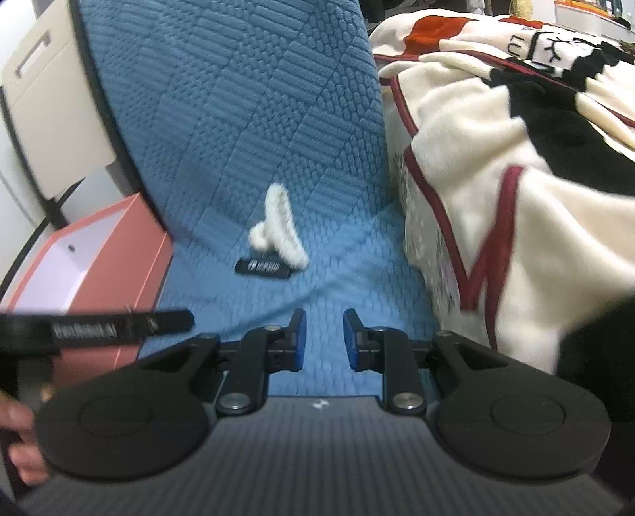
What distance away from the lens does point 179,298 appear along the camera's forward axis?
1.198 ft

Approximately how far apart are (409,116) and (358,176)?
0.112 metres

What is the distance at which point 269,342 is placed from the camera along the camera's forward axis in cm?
8.9

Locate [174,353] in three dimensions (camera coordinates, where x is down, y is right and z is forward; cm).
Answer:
(3.0, -4.3, 7.3)

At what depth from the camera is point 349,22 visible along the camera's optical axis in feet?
0.775

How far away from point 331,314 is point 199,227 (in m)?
0.230

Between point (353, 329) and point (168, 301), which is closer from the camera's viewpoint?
point (353, 329)

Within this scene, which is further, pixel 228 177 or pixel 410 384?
pixel 228 177

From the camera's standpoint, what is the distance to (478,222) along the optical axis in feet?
0.478

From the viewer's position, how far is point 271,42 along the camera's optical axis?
251mm

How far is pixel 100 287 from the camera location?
271 mm

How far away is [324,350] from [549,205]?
235 mm

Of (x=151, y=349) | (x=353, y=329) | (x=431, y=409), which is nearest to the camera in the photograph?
(x=431, y=409)

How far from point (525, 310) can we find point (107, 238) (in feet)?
1.349

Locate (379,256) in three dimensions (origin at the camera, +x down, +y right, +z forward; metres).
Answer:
(0.008, 0.065, 0.334)

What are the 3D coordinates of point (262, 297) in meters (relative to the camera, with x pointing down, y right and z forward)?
(0.056, -0.071, 0.336)

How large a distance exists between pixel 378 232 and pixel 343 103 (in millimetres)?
164

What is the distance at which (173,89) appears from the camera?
0.272 m

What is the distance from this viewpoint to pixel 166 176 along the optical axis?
354mm

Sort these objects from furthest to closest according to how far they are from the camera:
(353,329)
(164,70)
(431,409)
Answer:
1. (164,70)
2. (353,329)
3. (431,409)

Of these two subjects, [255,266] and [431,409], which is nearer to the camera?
[431,409]

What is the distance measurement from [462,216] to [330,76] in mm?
219

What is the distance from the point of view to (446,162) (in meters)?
0.177
